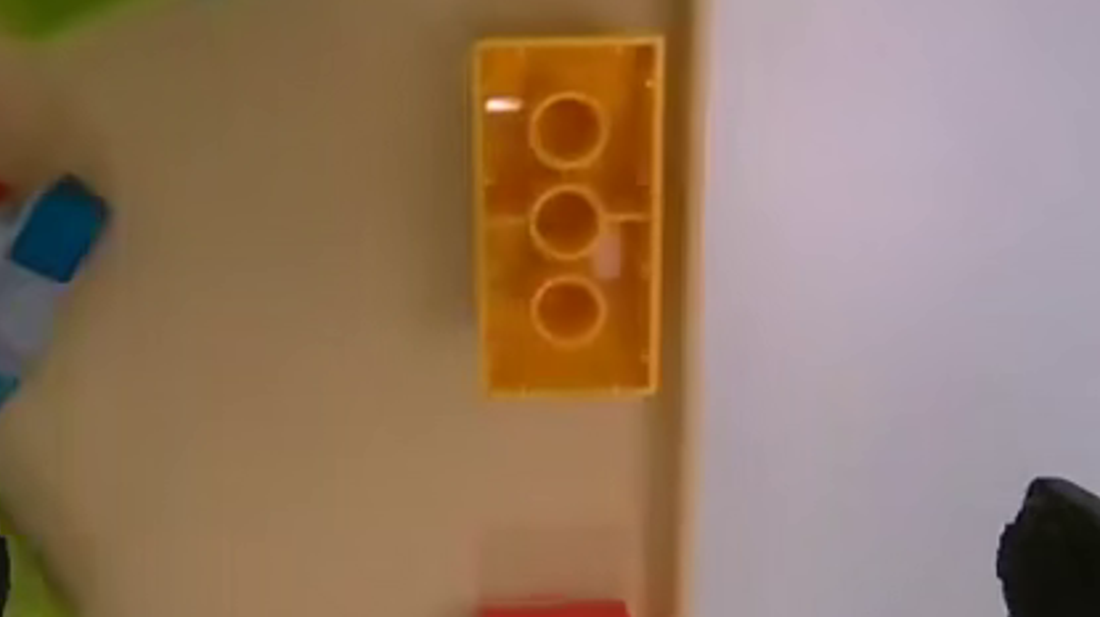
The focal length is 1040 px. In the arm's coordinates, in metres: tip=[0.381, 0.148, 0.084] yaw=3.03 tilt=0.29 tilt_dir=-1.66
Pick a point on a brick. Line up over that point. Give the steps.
Brick: at (571, 218)
Spot straight below the gripper: (496, 280)
Error right in the image ≈ 0.013 m
Error up in the image ≈ 0.011 m
Image right, in the arm's axes = (cos(yaw), sin(yaw)) = (cos(3.03), sin(3.03)) = (-0.994, 0.111)
Image up, in the arm's axes = (-sin(yaw), cos(yaw)) = (-0.111, -0.994)
Move = error right * image right + error up * image up = 0.013 * (-0.994, 0.111) + 0.011 * (-0.111, -0.994) = (-0.014, -0.009) m
New position = tip + move = (0.381, 0.148) + (-0.014, -0.009) = (0.367, 0.139) m
Distance to move = sqrt((-0.014)^2 + (-0.009)^2) = 0.017 m
Lined up already (within 0.02 m)? 0.017 < 0.02, so yes
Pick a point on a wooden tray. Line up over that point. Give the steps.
Wooden tray: at (282, 366)
Spot straight below the gripper: (496, 280)
Error right in the image ≈ -0.043 m
Error up in the image ≈ -0.024 m
Image right, in the arm's axes = (cos(yaw), sin(yaw)) = (cos(3.03), sin(3.03)) = (-0.994, 0.111)
Image up, in the arm's axes = (-sin(yaw), cos(yaw)) = (-0.111, -0.994)
Move = error right * image right + error up * image up = -0.043 * (-0.994, 0.111) + (-0.024) * (-0.111, -0.994) = (0.045, 0.019) m
New position = tip + move = (0.381, 0.148) + (0.045, 0.019) = (0.426, 0.167) m
Distance to move = sqrt(0.045^2 + 0.019^2) = 0.049 m
Lined up already (within 0.02 m)? 0.049 >= 0.02, so no
